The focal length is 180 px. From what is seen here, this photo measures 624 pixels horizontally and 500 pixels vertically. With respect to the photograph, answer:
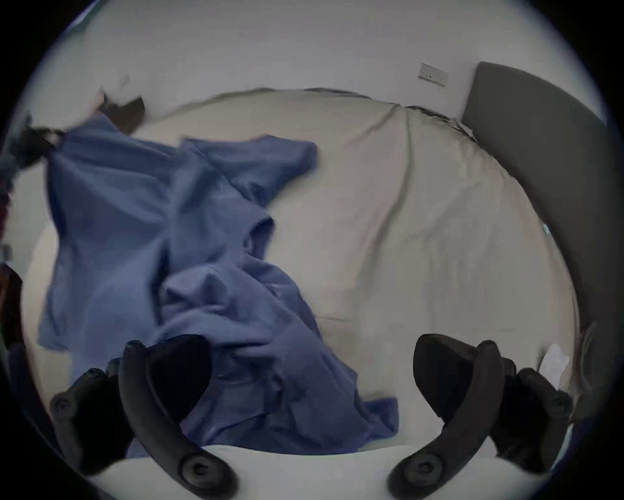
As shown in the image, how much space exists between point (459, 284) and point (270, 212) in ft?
0.679

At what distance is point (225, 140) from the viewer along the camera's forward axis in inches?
11.11

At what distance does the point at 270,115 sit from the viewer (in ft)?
1.225

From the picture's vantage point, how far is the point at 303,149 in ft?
0.794

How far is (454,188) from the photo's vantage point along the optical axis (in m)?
0.246

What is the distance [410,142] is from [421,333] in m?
0.398

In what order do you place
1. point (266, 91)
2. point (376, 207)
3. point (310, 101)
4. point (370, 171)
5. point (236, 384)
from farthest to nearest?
point (266, 91) > point (310, 101) > point (370, 171) > point (376, 207) > point (236, 384)

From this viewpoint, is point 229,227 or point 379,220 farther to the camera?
point 379,220

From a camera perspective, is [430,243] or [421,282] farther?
[430,243]

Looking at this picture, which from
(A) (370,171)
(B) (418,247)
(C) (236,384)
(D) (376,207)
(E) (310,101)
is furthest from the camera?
(E) (310,101)

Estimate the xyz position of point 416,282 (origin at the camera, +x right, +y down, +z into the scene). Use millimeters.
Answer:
(93, 28, 146)

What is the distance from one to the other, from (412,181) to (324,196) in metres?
0.147

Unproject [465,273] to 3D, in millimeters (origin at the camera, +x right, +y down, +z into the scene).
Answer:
(166, 25, 153)

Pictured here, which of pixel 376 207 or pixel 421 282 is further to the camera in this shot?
pixel 376 207

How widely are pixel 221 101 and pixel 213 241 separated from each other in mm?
787

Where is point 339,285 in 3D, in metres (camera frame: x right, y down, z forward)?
(0.021, 0.028, 0.141)

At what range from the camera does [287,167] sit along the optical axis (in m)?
0.212

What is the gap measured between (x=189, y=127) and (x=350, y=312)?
56.9cm

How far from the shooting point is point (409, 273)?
15.1 centimetres

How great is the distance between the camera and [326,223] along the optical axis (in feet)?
0.578

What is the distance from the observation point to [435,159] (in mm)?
302

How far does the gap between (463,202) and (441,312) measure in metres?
0.206

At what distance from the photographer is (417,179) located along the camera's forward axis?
0.241 meters
